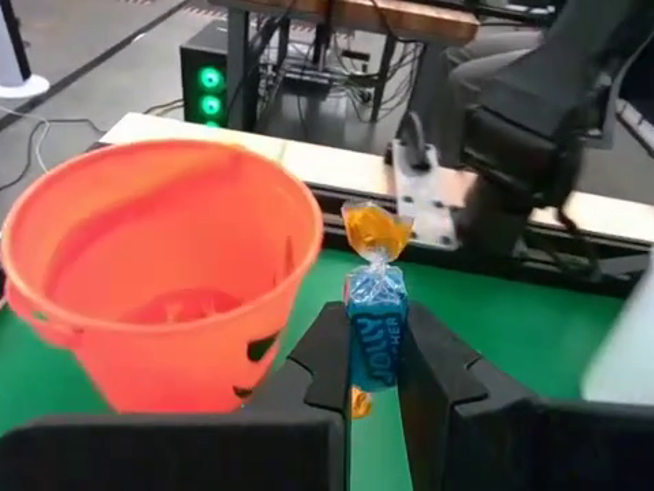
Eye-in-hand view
distance the surface at column 102, row 285 to the surface at column 368, row 314:
24.0 cm.
distance the surface at column 245, row 261 to the surface at column 369, row 143:
192.3 cm.
distance the surface at column 296, row 379 to the surface at column 611, row 243:
45.1 cm.
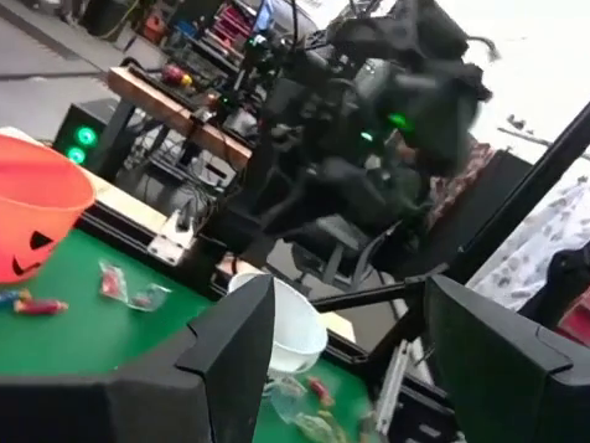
distance the surface at column 560, row 62 to the surface at column 118, row 178:
405.6 cm.
distance the surface at column 231, row 139 to the surface at column 444, row 360:
165.4 cm.
distance the surface at column 55, row 195 to the surface at column 66, row 312:
15.3 cm.
